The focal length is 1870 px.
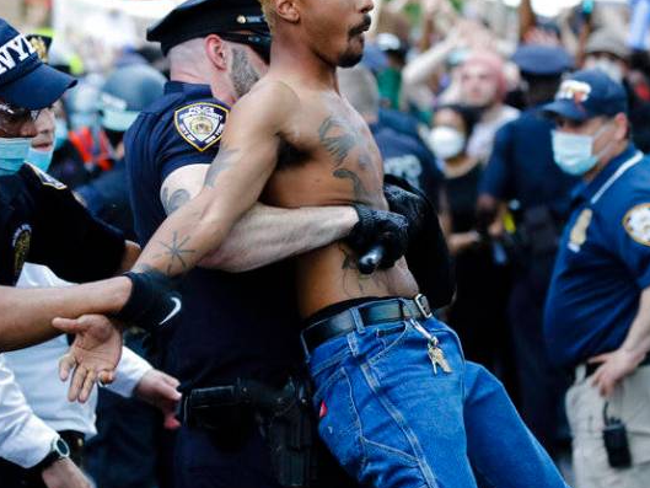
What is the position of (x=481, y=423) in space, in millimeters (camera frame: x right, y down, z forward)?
(386, 443, 4638)

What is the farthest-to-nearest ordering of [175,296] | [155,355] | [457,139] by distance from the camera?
[457,139] → [155,355] → [175,296]

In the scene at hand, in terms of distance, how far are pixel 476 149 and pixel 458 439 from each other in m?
6.28

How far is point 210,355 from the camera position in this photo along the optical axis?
463 cm

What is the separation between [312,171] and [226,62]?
750 millimetres

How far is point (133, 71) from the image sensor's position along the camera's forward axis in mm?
7607

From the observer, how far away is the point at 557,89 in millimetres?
10069

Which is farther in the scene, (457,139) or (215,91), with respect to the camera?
(457,139)

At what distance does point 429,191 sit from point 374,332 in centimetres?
453

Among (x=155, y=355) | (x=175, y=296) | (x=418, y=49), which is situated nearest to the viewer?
(x=175, y=296)

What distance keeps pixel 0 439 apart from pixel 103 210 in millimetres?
1243

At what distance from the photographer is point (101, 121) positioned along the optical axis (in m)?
7.71

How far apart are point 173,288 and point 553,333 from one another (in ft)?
9.60

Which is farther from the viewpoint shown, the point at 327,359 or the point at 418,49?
the point at 418,49

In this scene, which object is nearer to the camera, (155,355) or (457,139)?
(155,355)

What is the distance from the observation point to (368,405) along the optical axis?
442cm

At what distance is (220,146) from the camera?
446cm

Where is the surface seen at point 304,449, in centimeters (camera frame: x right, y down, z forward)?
(-5, 49, 449)

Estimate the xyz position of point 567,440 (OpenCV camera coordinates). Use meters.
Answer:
(1.38, 1.12, 10.68)

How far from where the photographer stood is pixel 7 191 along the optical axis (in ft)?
15.8

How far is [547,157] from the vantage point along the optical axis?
965cm

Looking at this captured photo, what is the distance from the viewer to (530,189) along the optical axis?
9716 mm

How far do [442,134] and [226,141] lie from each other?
606 cm
